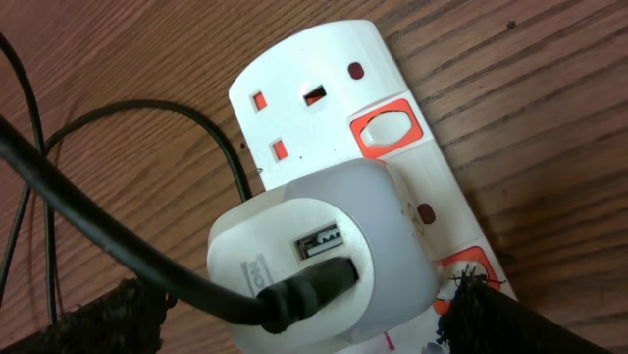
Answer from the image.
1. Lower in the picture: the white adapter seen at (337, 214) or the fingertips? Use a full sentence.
In the picture, the fingertips appear lower than the white adapter seen at (337, 214).
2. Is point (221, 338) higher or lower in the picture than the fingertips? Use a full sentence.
In the picture, point (221, 338) appears lower than the fingertips.
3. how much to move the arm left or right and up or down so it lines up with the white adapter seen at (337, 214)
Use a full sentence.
Depth aside, aligning with the white adapter seen at (337, 214) needs a move of 7 millimeters to the right and 29 millimeters up.
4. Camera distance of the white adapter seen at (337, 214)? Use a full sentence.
From the lens, the white adapter seen at (337, 214) is about 80 millimeters away.
